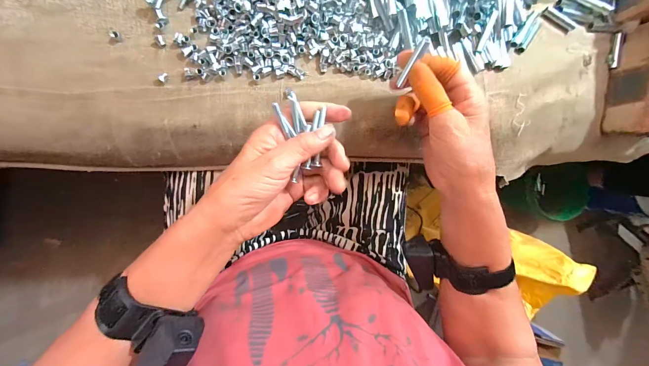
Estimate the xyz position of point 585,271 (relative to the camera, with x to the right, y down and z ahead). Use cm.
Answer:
(52.3, 17.8, 55.0)

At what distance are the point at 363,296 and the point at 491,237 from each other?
14.2 centimetres

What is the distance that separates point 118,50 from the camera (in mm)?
284

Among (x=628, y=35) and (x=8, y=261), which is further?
(x=8, y=261)

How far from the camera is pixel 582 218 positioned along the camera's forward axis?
3.479 feet

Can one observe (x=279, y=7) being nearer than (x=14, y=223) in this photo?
Yes

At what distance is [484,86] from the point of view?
33.9cm

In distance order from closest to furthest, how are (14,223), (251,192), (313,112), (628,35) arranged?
(251,192) → (313,112) → (628,35) → (14,223)

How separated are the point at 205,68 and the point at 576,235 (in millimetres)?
1380

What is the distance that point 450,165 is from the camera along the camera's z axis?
262mm

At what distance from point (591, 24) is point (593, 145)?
0.545ft

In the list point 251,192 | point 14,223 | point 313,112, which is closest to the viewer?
point 251,192

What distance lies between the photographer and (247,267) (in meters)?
0.364

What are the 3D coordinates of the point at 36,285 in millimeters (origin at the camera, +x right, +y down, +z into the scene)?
(-817, 291, 778)

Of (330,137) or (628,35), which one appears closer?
(330,137)

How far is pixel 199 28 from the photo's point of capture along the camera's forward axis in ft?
0.948

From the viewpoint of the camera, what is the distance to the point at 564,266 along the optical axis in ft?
1.813

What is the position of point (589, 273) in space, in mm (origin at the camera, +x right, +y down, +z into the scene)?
(531, 180, 548)

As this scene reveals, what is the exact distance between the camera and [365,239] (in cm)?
43.3

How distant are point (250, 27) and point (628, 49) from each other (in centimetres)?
48.8

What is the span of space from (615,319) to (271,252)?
144.1 cm

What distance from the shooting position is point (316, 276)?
1.089 ft

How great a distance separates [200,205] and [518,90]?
0.392 metres
